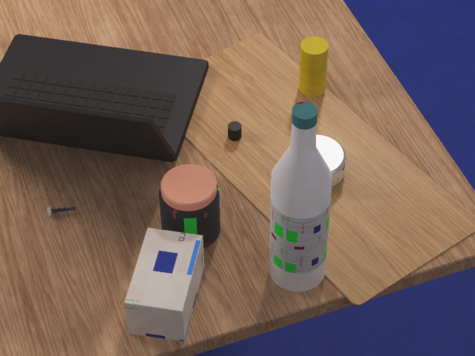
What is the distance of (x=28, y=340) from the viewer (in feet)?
4.98

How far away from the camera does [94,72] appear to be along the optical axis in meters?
1.84

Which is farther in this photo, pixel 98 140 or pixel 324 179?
pixel 98 140

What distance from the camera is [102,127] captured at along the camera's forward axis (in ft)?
5.24

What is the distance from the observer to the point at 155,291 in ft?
4.88

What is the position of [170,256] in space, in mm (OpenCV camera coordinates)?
(-87, 102, 1526)

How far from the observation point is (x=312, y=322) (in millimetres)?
2348

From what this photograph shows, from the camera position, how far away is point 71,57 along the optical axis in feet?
6.13

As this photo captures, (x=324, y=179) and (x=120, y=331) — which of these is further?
(x=120, y=331)

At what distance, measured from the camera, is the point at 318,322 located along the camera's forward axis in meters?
2.35

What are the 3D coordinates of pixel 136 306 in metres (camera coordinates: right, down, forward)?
(-0.127, 0.162, 1.476)

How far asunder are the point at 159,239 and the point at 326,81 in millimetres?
455

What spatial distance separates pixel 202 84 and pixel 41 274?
0.42 m

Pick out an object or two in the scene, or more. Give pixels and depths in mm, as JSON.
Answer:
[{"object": "bottle", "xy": [300, 207], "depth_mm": 1439}, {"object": "jar", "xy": [191, 202], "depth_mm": 1547}]

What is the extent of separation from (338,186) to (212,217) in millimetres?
215

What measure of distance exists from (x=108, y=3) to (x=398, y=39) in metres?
1.13

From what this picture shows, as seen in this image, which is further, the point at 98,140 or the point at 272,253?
the point at 98,140

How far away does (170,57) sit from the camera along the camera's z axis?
1.87 m
